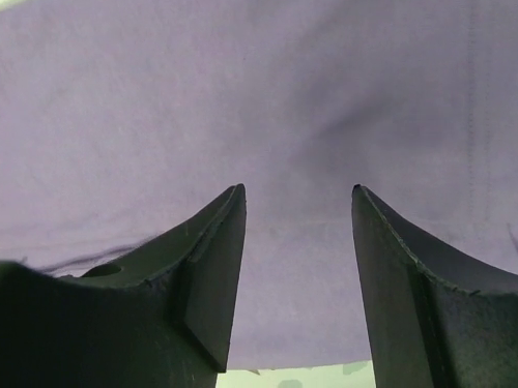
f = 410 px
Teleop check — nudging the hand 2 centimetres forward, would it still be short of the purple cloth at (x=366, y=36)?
yes
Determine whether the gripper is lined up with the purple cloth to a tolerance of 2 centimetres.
no
